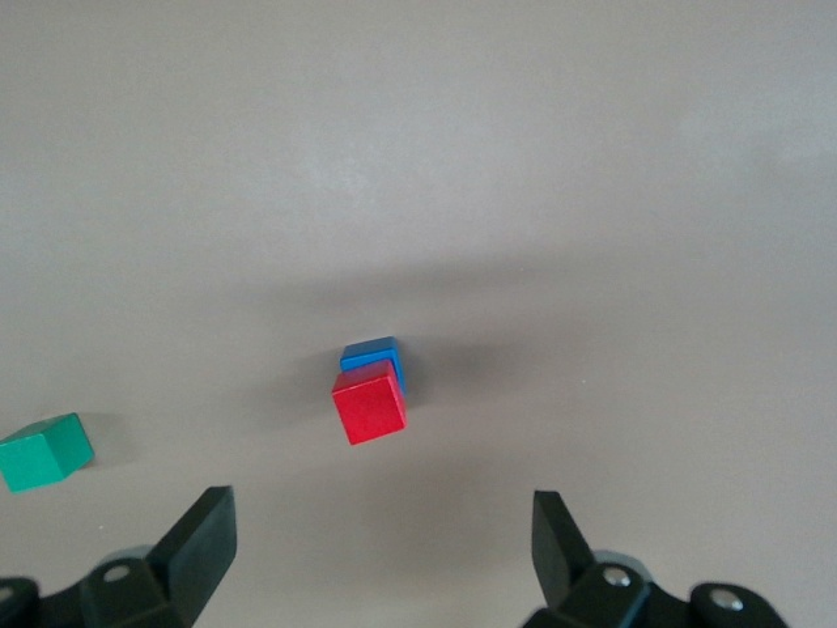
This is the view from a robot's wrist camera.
width across the red block seen at x=368, y=395:
52 mm.
the blue cube seen at x=361, y=353 distance from lens:
456 mm.
estimated 3D distance, the blue cube seen at x=361, y=353 to the red block seen at x=368, y=395:
61 mm.
